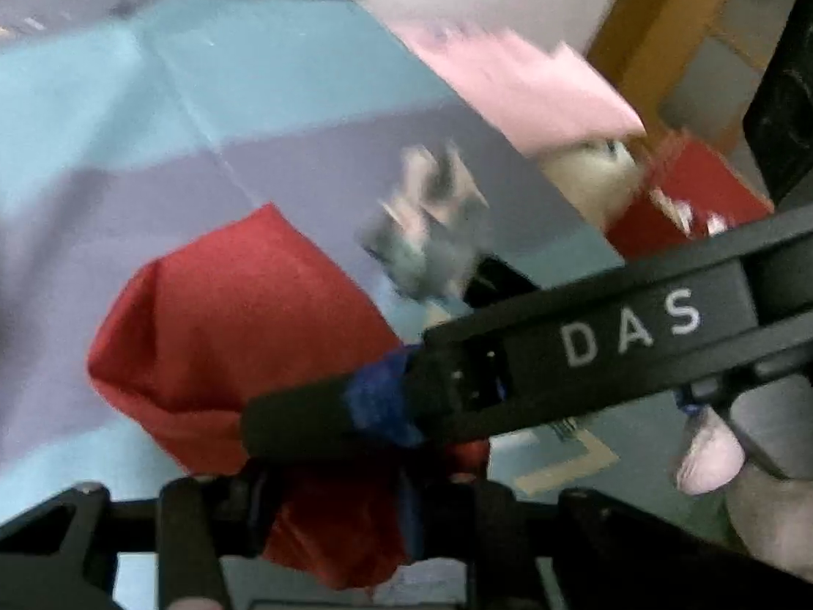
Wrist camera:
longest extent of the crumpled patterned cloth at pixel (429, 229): 4 in
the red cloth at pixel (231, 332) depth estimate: 6 in
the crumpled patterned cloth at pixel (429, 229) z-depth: 12 in
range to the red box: 26 in
